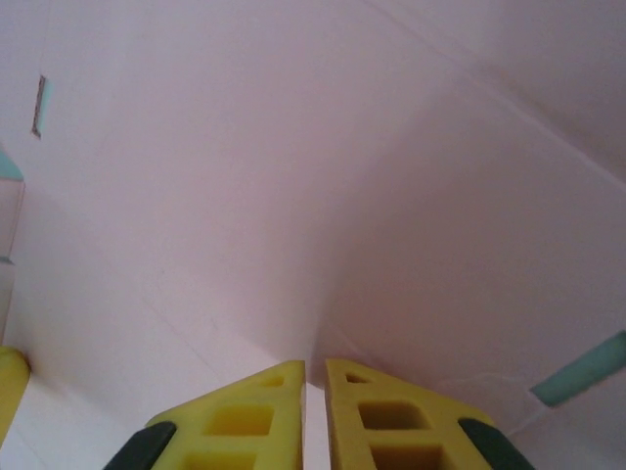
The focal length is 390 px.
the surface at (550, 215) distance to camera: 6.6 cm
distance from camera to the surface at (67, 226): 13.0 cm
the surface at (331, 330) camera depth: 9.3 cm
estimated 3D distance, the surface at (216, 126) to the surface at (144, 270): 5.4 cm
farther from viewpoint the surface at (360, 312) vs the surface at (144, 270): the surface at (144, 270)
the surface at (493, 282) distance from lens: 7.3 cm
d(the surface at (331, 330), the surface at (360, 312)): 1.0 cm
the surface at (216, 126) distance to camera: 9.2 cm
